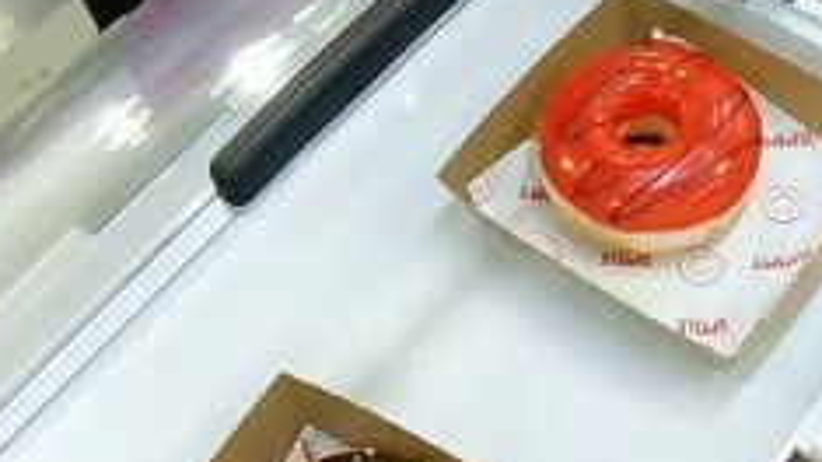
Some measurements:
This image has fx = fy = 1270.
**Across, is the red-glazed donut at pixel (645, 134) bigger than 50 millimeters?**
yes

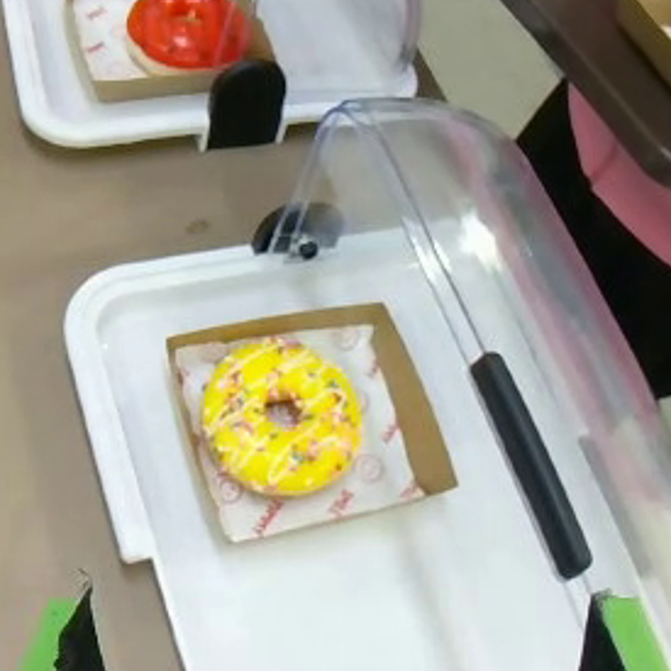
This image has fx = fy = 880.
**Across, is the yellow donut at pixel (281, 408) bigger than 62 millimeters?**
yes

